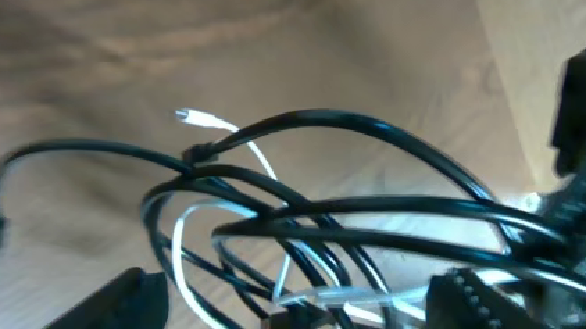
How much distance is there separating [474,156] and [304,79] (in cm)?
38.5

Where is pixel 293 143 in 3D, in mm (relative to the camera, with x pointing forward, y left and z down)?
(411, -1, -19)

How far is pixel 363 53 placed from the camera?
0.51 metres

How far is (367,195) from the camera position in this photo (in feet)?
1.62

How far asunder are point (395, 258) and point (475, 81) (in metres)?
0.39

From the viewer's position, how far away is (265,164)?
1.243 ft

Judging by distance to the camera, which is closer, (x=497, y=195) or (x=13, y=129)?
(x=13, y=129)

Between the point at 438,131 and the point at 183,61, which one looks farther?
the point at 438,131

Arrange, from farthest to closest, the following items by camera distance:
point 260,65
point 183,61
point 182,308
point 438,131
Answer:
point 438,131 > point 260,65 > point 183,61 > point 182,308

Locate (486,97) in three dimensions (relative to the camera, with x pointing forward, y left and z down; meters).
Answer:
(0.770, -0.336, -0.116)

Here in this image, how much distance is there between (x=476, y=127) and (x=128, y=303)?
72.5cm

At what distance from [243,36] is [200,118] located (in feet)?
0.30

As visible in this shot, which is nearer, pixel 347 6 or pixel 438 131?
pixel 347 6

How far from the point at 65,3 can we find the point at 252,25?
0.514 feet

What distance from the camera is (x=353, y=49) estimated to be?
49.8cm

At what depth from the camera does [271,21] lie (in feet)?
1.34

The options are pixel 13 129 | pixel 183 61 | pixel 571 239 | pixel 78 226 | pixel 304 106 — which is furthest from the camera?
pixel 304 106

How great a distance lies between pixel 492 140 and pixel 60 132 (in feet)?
2.26

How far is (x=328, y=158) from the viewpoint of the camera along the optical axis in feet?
1.46

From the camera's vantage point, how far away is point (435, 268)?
21.68 inches

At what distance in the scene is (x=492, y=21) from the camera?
0.80 metres

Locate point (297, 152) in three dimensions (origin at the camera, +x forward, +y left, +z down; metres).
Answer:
(0.414, -0.005, -0.012)

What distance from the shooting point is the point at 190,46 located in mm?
341
